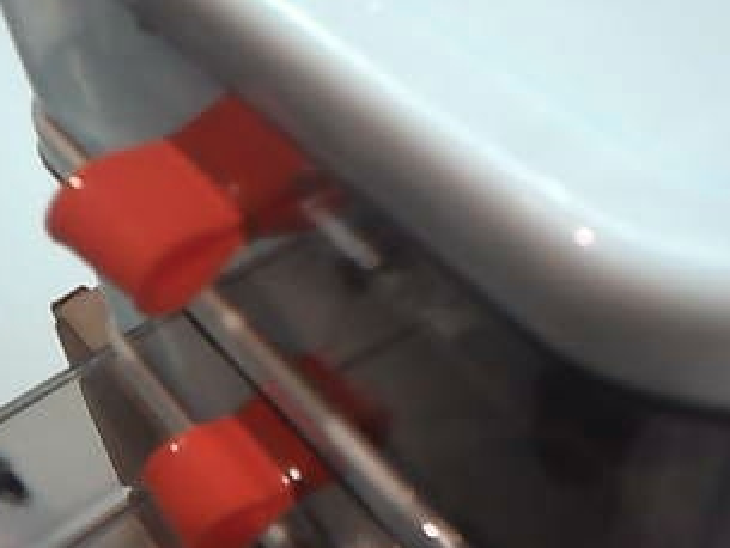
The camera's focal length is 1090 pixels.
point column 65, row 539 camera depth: 33.2 cm
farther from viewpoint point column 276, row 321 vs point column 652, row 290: Point column 276, row 321
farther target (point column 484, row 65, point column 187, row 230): Point column 187, row 230
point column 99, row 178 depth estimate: 10.6 cm
